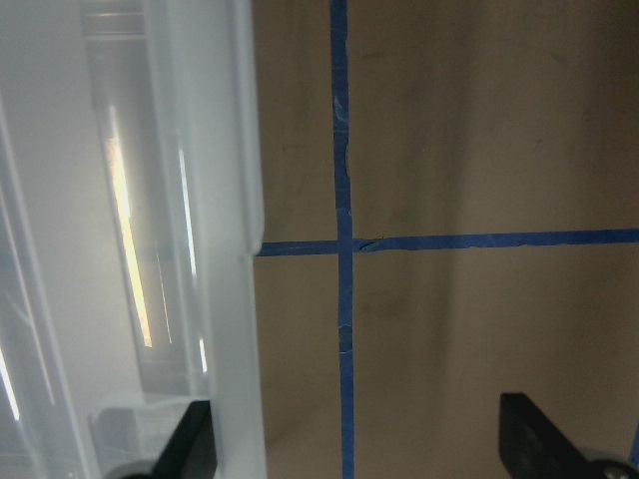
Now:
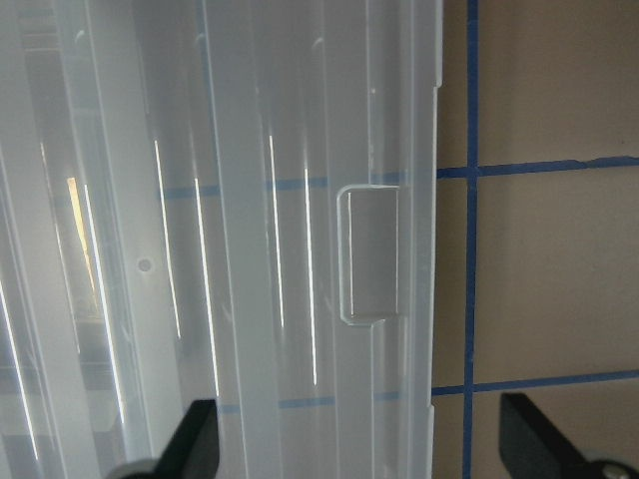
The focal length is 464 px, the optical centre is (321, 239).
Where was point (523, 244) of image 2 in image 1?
out of view
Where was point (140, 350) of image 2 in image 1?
hidden
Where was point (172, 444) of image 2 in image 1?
on the gripper
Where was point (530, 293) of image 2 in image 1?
out of view
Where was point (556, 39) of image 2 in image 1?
out of view
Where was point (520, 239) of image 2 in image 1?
out of view
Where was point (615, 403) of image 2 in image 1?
out of view
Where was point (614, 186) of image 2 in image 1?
out of view
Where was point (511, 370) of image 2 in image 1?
out of view
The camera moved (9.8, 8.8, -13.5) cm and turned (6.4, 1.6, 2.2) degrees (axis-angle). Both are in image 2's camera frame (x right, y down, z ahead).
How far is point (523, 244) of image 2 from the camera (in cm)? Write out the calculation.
Match in image 1: out of view, so can't triangulate
Depth by eye: about 47.3 cm
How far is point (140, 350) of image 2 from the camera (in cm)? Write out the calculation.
Match in image 1: hidden, so can't triangulate
Depth by eye: about 47.6 cm
